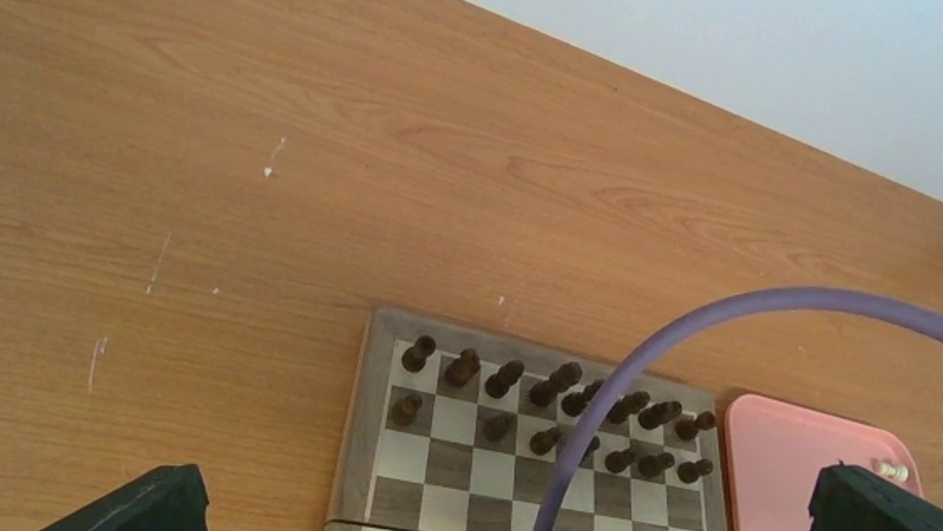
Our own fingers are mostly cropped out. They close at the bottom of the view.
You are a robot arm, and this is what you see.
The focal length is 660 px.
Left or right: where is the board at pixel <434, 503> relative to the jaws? left
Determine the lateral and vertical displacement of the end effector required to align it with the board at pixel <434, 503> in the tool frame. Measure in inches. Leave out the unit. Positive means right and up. (-1.8, -9.1)
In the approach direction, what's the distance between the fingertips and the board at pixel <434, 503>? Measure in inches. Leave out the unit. 9.4
